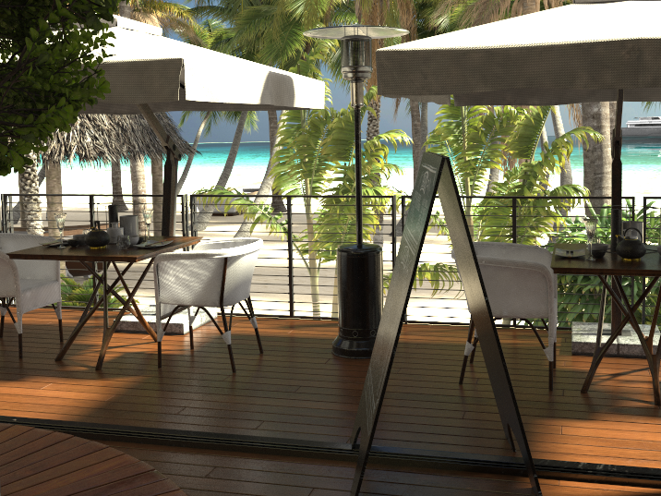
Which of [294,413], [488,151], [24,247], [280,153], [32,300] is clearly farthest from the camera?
[280,153]

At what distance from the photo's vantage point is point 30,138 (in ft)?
4.83

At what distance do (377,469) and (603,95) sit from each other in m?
3.41

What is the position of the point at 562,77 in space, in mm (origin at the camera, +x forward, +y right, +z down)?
(3565, 1035, -760)

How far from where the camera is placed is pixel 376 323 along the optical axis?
546 cm

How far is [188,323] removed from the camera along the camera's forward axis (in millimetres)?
6249

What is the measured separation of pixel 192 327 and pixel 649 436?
10.2 ft

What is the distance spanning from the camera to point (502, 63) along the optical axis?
3.64 m

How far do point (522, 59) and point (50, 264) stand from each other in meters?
3.88

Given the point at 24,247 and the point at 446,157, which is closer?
the point at 446,157

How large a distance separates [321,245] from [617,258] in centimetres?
666

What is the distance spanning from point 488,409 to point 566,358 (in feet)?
3.70

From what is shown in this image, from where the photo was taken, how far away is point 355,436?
150 inches

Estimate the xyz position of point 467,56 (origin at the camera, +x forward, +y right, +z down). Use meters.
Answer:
(3.67, 0.63, -0.87)

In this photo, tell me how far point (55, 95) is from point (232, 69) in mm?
2658

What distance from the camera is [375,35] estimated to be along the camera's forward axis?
5564mm

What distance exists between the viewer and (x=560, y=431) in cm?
404

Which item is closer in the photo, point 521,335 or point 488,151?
point 521,335

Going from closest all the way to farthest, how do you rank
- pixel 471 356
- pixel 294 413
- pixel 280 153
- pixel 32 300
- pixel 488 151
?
pixel 294 413 → pixel 471 356 → pixel 32 300 → pixel 488 151 → pixel 280 153

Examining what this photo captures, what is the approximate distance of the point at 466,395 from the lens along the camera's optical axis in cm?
463

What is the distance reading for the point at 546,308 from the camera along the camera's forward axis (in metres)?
4.62

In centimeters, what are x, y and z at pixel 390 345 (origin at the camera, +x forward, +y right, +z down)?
(326, 24, 39)

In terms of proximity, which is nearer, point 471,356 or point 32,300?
point 471,356
